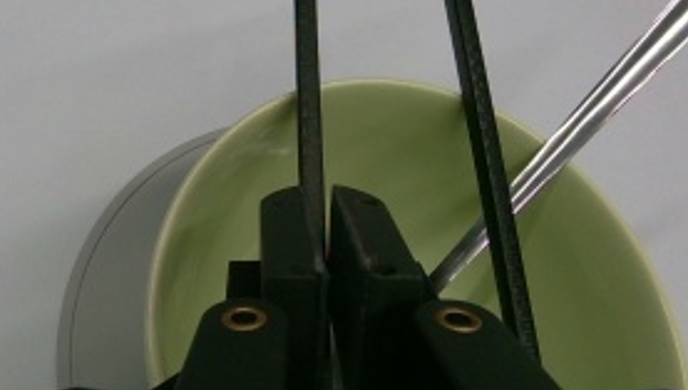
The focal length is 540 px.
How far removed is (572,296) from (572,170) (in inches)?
1.39

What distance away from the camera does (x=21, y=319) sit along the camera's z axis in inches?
5.93

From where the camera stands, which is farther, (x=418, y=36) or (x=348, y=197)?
(x=418, y=36)

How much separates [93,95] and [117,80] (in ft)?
0.038

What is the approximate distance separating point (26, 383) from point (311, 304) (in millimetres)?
116

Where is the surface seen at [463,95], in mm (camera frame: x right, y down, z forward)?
(31, -26, 148)

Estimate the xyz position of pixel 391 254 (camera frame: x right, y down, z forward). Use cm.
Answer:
(0.7, 0.9, 8.3)

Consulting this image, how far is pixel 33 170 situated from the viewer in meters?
0.171

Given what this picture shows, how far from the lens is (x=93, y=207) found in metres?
0.173

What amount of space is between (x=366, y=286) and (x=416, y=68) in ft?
0.615

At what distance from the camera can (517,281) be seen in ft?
0.336

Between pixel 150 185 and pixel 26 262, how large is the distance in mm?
46

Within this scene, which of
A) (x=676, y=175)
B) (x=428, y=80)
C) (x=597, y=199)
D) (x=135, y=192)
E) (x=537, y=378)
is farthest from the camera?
(x=676, y=175)

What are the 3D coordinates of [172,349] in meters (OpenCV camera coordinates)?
(-0.032, 0.028, 0.096)

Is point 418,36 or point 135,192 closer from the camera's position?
point 135,192

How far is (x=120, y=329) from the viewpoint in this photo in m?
0.155

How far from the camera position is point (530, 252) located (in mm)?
165

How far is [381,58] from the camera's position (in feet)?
0.804

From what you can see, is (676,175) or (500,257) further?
(676,175)

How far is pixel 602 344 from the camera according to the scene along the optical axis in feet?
0.495

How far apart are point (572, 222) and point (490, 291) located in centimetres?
3.4

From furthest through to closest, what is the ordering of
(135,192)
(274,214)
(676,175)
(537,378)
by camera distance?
(676,175), (135,192), (274,214), (537,378)

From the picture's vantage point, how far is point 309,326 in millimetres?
78
